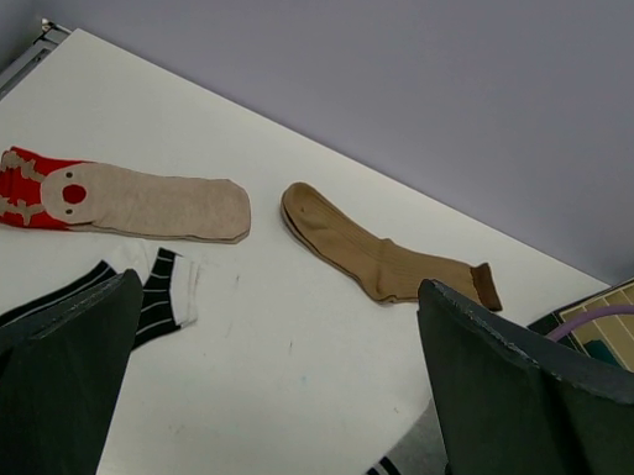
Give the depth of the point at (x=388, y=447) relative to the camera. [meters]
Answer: 0.468 m.
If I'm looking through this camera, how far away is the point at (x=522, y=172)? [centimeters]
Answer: 67.0 cm.
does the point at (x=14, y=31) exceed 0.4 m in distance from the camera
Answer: Yes.
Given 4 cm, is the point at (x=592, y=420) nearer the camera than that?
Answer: No.
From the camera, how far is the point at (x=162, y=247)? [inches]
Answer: 18.8 in.
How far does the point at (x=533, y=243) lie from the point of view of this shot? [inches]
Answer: 30.2 in.
